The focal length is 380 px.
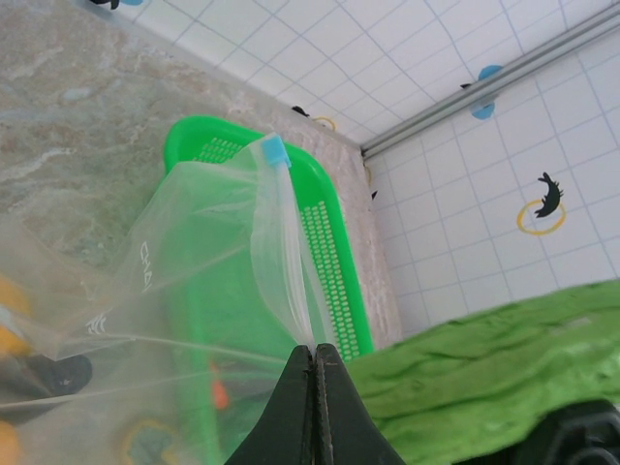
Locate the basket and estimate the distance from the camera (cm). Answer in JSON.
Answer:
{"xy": [335, 242], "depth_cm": 52.6}

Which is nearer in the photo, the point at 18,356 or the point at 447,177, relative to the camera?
the point at 18,356

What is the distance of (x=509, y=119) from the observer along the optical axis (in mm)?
759

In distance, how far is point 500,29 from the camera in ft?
2.15

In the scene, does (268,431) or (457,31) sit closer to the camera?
(268,431)

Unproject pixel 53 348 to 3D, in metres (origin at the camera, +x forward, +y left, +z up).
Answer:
(0.306, 0.208, -0.093)

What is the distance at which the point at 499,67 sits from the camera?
750mm

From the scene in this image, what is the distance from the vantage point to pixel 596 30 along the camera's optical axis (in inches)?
26.02

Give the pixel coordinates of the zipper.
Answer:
(280,232)

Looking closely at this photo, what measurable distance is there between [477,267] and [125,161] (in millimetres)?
660

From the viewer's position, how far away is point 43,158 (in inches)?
14.08

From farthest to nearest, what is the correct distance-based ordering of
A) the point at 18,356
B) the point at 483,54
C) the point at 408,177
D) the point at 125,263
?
1. the point at 408,177
2. the point at 483,54
3. the point at 125,263
4. the point at 18,356

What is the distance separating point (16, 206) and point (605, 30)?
0.90 metres

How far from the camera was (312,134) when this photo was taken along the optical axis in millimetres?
754

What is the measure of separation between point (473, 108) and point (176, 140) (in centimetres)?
67.4

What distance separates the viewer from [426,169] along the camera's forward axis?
86.0 centimetres

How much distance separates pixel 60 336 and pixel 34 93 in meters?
0.24

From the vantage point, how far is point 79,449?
293 millimetres

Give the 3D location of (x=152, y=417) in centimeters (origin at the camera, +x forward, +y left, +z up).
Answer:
(32.1, 13.3, -15.6)
